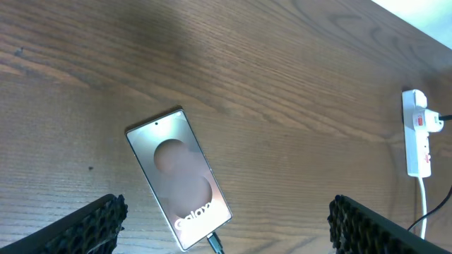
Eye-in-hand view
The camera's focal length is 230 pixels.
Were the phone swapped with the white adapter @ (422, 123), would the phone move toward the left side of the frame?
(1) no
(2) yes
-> 1
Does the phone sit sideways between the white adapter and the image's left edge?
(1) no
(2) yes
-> 2
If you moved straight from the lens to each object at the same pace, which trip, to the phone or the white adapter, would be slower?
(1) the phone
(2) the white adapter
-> 2
